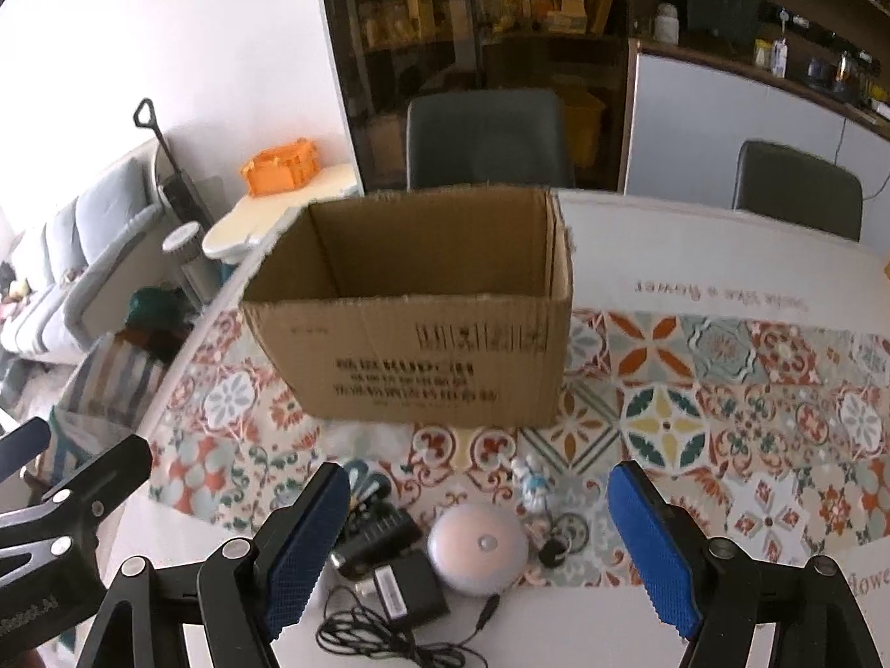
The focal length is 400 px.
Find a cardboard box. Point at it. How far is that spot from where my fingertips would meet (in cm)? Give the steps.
Where the fingertips would meet: pixel (482, 472), depth ≈ 12.9 cm
Cardboard box: pixel (392, 306), depth ≈ 23.1 cm
Ahead = object depth − fingertip depth = 23.1 − 12.9 = 10.2 cm
Right of the fingertips ≈ -5.2 cm
Down from the fingertips ≈ -7.0 cm
Distance = √(ahead² + right² + down²) = √(10.2² + (-5.2)² + (-7.0)²) = 13.4 cm
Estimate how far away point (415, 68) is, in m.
0.952
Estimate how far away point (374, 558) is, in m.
0.260
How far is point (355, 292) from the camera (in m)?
0.414
